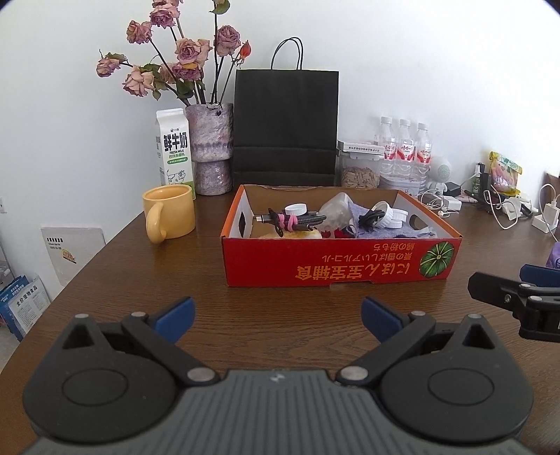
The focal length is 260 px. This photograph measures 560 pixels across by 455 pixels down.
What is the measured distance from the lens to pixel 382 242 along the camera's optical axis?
0.30 metres

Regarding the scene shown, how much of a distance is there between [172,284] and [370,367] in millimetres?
316

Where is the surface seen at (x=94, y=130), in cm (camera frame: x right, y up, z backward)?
(-62.7, 35.4, -67.9)

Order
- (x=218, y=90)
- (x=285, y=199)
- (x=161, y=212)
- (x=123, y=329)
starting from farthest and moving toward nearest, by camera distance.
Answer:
(x=218, y=90) > (x=285, y=199) > (x=161, y=212) > (x=123, y=329)

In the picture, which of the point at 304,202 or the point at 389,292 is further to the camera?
the point at 304,202

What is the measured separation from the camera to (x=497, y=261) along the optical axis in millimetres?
371

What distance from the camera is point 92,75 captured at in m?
0.59

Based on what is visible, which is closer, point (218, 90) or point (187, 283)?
point (187, 283)

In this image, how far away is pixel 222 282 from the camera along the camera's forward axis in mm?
336

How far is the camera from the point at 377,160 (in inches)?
23.69

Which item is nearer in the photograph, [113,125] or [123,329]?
[123,329]

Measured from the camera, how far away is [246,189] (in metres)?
0.50

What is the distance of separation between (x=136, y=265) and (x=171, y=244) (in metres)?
0.08

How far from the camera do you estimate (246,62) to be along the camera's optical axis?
2.008 feet

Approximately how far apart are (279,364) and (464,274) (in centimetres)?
32.8

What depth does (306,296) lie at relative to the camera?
0.31 metres

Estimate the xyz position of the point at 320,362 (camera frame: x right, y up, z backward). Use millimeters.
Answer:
(40, -121, -223)

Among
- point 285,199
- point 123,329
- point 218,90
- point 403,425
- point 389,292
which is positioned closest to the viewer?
point 403,425

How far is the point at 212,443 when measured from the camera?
0.04 m

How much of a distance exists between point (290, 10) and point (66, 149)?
2.947ft

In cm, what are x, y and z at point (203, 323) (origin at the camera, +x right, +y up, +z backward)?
(-8.2, -9.8, -26.6)

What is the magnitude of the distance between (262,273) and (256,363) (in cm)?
11.7

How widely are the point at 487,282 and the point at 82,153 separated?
1079 mm
